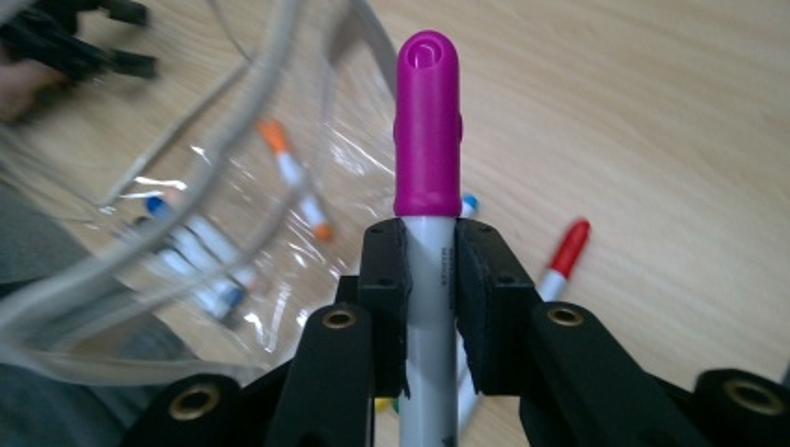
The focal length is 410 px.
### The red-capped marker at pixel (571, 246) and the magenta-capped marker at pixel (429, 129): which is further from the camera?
The red-capped marker

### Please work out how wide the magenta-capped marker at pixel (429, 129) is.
1.8 cm

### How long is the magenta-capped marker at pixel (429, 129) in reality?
4.9 cm

